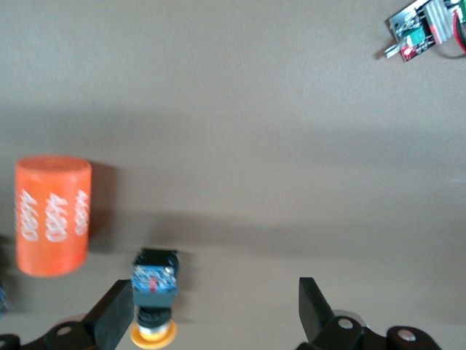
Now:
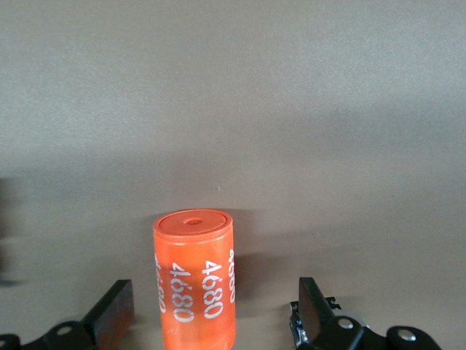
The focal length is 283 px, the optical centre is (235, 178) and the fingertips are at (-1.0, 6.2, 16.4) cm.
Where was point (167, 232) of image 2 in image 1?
[25, 166]
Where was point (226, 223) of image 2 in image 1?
[82, 169]
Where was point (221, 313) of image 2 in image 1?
[64, 240]
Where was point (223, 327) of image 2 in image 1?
[65, 252]
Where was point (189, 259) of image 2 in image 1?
[37, 190]
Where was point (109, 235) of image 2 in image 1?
out of view
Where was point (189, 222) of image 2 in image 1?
[48, 163]
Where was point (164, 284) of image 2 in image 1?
[18, 208]
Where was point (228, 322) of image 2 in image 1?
[72, 249]
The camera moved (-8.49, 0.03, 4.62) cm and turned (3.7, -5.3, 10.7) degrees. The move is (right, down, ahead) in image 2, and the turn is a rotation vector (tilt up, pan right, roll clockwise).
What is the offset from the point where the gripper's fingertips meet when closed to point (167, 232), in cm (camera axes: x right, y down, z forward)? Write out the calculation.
Same point in image 1: (25, 166)
Lens distortion: small
Without the rotation = (25, 166) rotated by (-3.7, 5.3, -10.7) degrees = (65, 219)
Disparity in x = 65 - 167 = -102 px
Pixels from centre = 65 - 235 = -170 px
Depth = (focal length · move right - pixels from centre · move ahead) / disparity = (283 · (-8.49) - (-170) · 4.62) / (-102) = (-2402.67 - (-785.4)) / (-102) = -1617.27 / (-102) = 15.9 cm
Right of the camera = (x - centre x) · depth / focal length = (167 - 235) · 15.9 / 283 = -3.8 cm
Down from the camera = (y - centre y) · depth / focal length = (232 - 178) · 15.9 / 283 = 3.0 cm
Offset = (right, down, depth) - fingertips = (-3.8, 3.0, 15.9) - (-1.0, 6.2, 16.4) = (-2.8, -3.2, -0.5) cm
Between the fingers? no
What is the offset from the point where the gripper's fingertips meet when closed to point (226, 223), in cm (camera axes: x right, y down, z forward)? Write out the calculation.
Same point in image 1: (82, 169)
Lens distortion: small
Without the rotation = (82, 169) rotated by (-3.7, 5.3, -10.7) degrees = (116, 212)
Disparity in x = 116 - 226 = -110 px
Pixels from centre = 116 - 235 = -119 px
Depth = (focal length · move right - pixels from centre · move ahead) / disparity = (283 · (-8.49) - (-119) · 4.62) / (-110) = (-2402.67 - (-549.78)) / (-110) = -1852.89 / (-110) = 16.8 cm
Right of the camera = (x - centre x) · depth / focal length = (226 - 235) · 16.8 / 283 = -0.5 cm
Down from the camera = (y - centre y) · depth / focal length = (223 - 178) · 16.8 / 283 = 2.7 cm
Offset = (right, down, depth) - fingertips = (-0.5, 2.7, 16.8) - (-1.0, 6.2, 16.4) = (0.5, -3.5, 0.4) cm
Between the fingers? no
